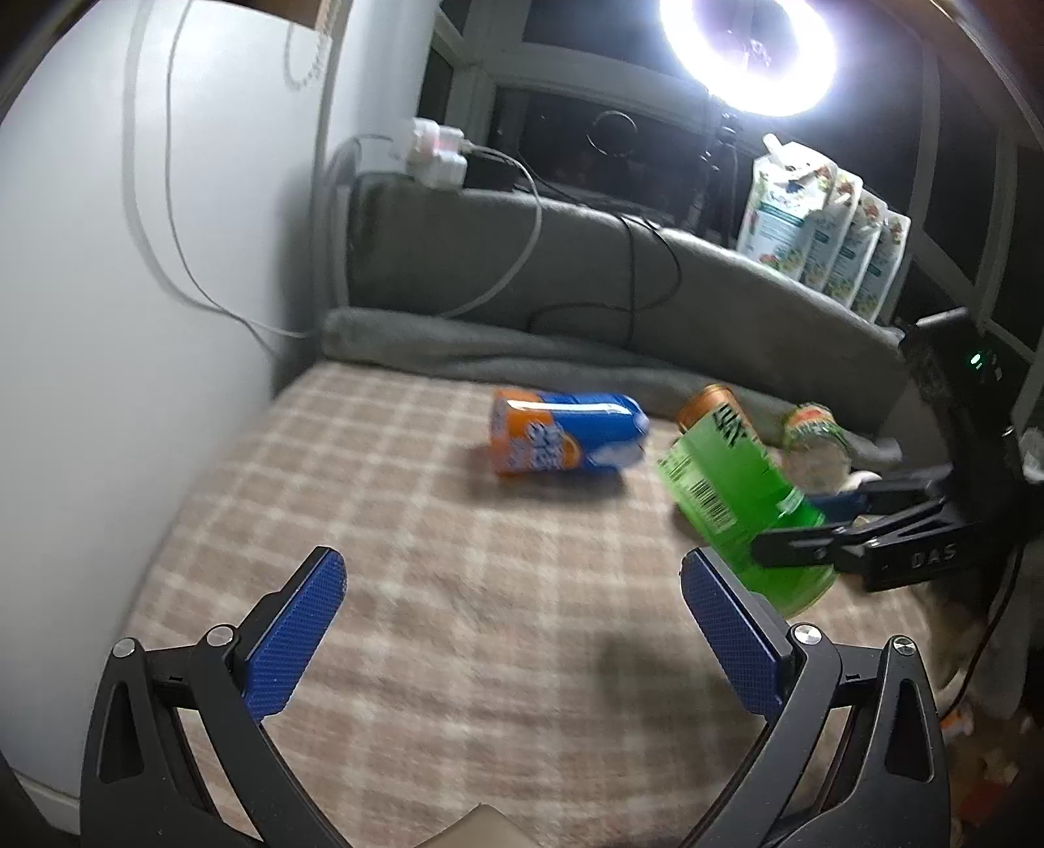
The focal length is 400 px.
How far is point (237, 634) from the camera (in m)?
0.062
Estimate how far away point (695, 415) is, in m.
0.372
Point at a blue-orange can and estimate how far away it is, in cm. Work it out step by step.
Location: (538, 431)
Edge pixels: (569, 394), (569, 469)
Apparent size = 469 - 394 = 75 px
Real size ≈ 5.8 cm
Depth = focal length · real size / apparent size = 400 · 5.8 / 75 = 30.9 cm
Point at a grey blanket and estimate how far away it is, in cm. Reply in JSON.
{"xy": [425, 346], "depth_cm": 40.5}
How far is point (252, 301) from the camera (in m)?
0.327
